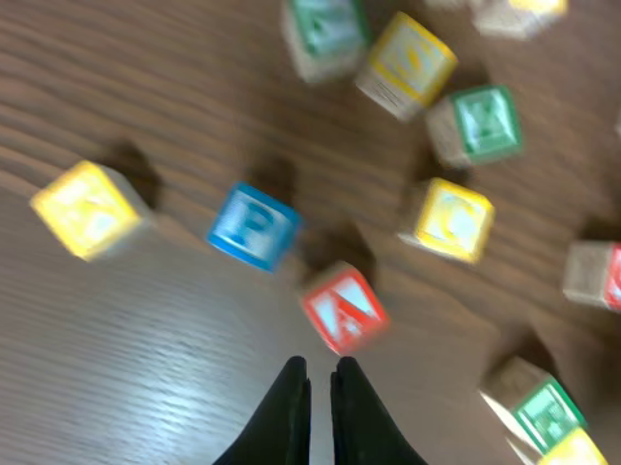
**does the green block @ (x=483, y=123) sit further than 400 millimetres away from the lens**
No

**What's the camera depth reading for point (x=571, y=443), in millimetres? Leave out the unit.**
202

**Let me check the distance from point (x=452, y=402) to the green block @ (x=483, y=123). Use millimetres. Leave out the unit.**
148

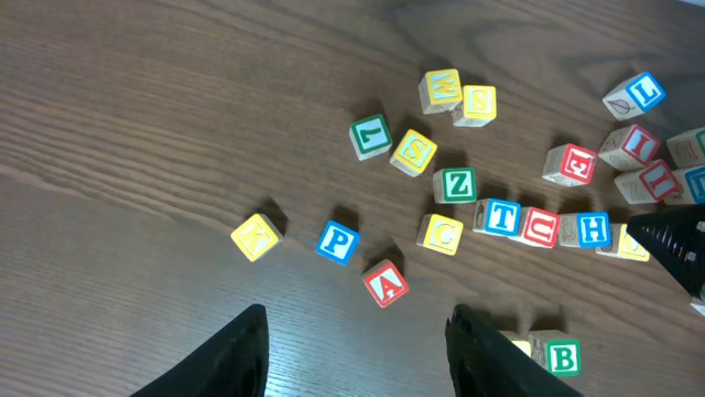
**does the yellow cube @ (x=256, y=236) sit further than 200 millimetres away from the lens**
Yes

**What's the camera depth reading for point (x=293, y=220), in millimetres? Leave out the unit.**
337

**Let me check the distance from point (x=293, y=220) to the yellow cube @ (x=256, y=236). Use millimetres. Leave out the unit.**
44

